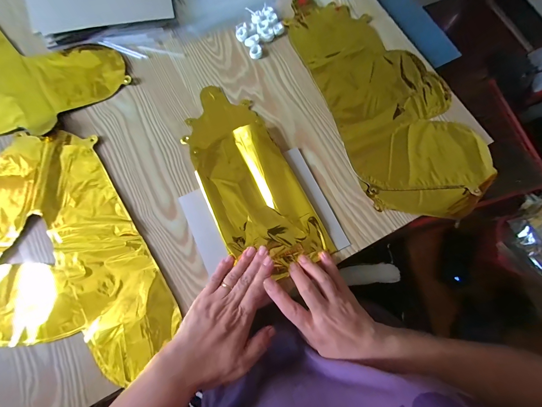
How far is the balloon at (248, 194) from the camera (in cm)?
34.4
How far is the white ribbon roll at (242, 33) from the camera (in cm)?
40.8
